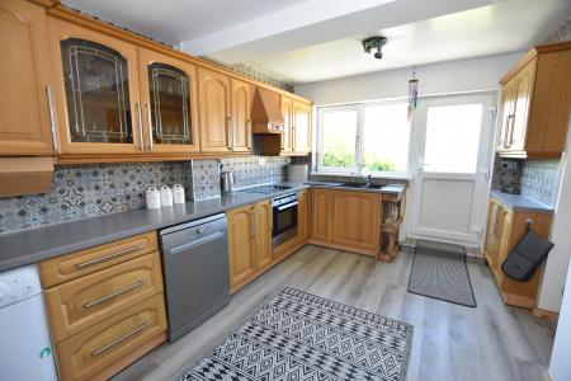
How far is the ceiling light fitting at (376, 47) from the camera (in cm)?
231.2
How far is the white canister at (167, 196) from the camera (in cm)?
211.7
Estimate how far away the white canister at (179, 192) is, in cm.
220.5
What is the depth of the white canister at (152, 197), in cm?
203.7
